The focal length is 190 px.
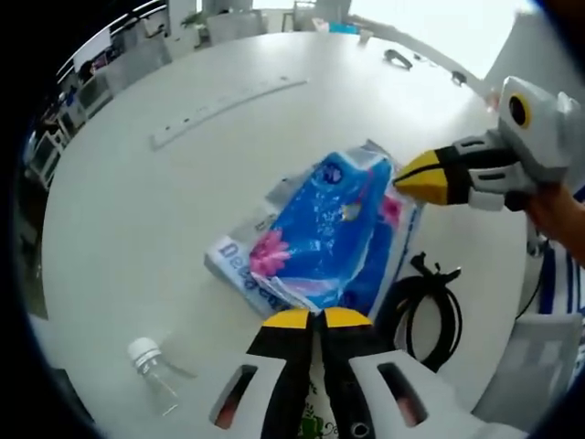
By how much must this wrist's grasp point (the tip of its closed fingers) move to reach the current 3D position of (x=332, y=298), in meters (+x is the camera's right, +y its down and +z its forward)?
(0.017, -0.003, -0.006)

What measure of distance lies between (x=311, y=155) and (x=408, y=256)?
0.498 feet

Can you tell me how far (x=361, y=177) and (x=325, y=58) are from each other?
49.1 centimetres

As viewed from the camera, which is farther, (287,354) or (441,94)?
(441,94)

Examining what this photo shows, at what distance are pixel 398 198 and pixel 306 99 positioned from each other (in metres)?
0.22

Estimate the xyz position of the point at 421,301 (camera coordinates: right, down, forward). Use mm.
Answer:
(110, 75, 158)

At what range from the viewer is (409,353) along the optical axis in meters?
0.12

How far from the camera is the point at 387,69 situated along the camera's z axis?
1.410 ft

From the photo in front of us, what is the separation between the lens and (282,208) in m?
0.17

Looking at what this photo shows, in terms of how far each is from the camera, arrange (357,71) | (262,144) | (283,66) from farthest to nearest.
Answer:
(357,71) > (283,66) > (262,144)

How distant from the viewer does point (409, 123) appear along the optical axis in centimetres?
28.4

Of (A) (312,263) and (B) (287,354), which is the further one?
(A) (312,263)

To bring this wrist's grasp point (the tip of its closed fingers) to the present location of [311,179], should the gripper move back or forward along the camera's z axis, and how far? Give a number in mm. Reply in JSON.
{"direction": "forward", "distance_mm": 45}

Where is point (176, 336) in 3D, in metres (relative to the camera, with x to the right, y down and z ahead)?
(-0.117, 0.097, 0.118)

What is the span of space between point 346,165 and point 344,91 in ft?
0.78

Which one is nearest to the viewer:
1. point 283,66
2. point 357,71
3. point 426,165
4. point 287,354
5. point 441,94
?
point 287,354

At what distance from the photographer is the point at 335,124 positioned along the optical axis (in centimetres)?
24.5

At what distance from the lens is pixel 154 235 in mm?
151

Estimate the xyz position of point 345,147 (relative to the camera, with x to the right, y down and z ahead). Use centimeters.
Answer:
(4.4, -9.6, 22.7)

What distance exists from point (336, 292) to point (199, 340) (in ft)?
0.40

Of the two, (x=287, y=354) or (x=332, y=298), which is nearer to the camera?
(x=287, y=354)

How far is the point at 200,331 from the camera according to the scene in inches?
4.92

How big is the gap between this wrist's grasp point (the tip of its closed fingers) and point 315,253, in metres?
0.03

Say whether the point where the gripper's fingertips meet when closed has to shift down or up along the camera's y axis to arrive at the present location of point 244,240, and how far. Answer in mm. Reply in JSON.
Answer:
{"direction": "up", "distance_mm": 39}

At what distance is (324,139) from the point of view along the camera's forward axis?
228 mm

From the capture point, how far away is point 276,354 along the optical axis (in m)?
0.06

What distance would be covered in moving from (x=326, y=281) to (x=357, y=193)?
73 millimetres
